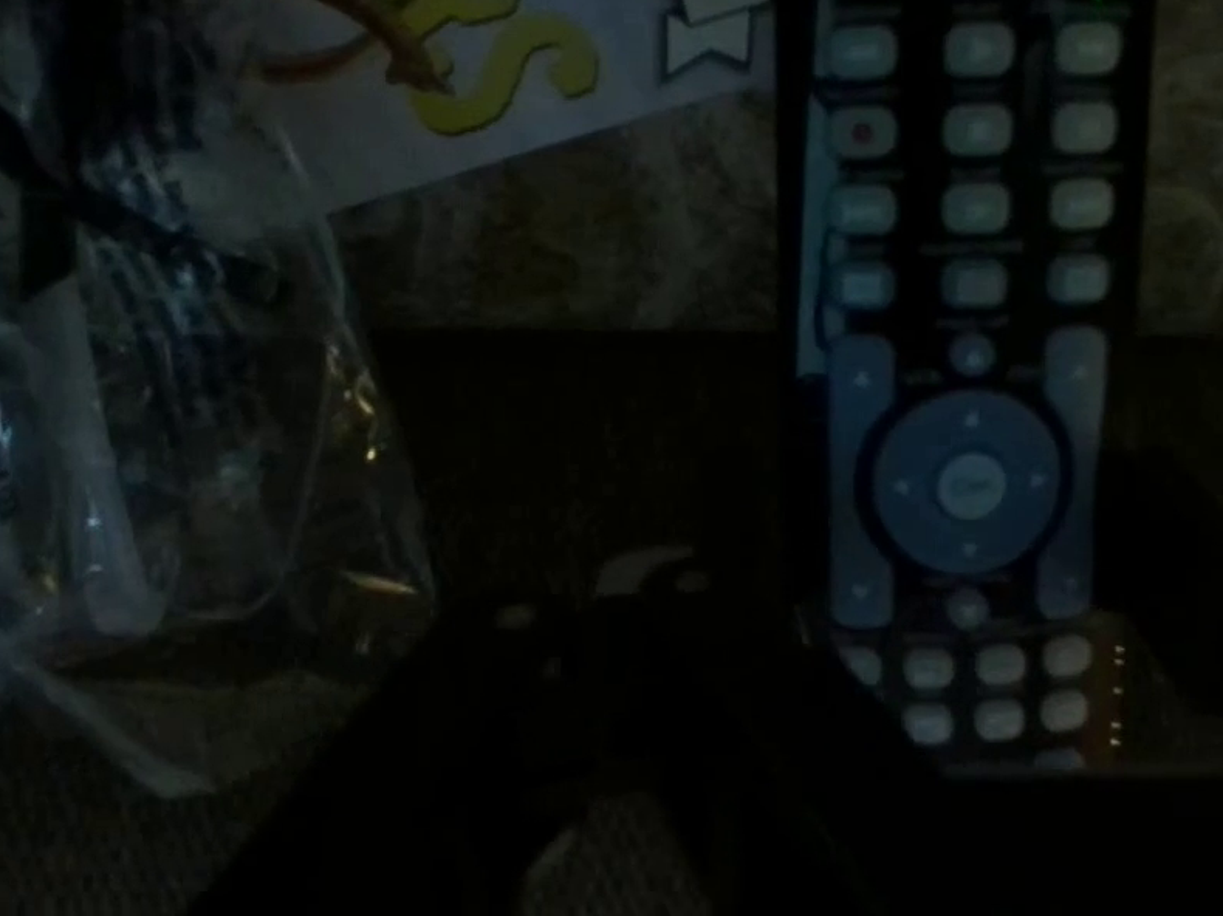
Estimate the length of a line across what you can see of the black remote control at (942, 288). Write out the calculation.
True size ≈ 4.5 cm
Edge pixels: (791, 288), (1135, 288)
Apparent size = 1135 - 791 = 344 px
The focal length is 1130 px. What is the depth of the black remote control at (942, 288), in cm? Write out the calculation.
Distance = focal length × true size / apparent size = 1130 × 4.5 / 344 = 14.8 cm
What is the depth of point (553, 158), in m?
0.21
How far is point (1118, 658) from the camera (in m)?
0.16
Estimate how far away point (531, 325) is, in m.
0.24
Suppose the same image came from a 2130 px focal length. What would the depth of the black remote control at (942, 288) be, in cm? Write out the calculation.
Distance = focal length × true size / apparent size = 2130 × 4.5 / 344 = 27.9 cm
